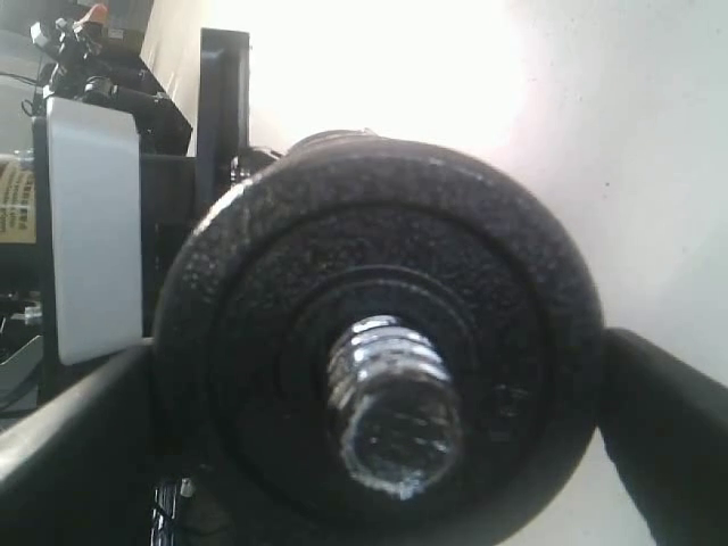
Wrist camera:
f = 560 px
Q: What distance separates the black plate @ (375, 286) from the camera? Round it. Say it as you would aloud.
A: nine centimetres
Q: What distance separates pixel (468, 193) from the camera? Round it. Say it as you would aloud.
A: nine centimetres
Q: What distance separates pixel (521, 203) from the camera? Round it. Say it as you would aloud.
A: nine centimetres
